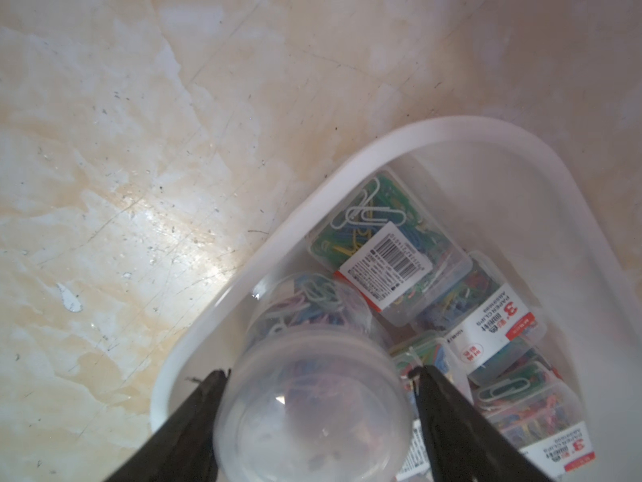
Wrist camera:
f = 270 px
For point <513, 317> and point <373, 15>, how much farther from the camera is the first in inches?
1.2
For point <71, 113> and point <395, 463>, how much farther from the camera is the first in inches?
1.5
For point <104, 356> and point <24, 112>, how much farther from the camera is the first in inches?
1.6
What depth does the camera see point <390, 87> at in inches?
5.1
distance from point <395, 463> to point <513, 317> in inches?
4.4
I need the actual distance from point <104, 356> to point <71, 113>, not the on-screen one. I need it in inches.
4.8
